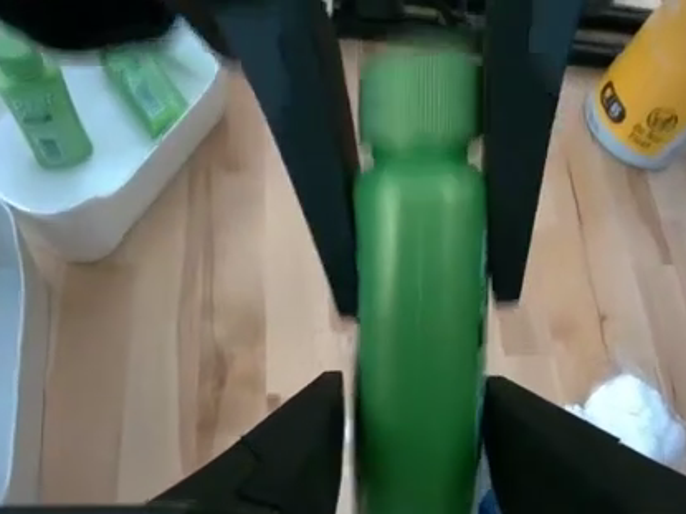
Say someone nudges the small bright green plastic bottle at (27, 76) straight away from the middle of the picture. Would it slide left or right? left
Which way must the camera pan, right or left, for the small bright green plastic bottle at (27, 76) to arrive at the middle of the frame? left
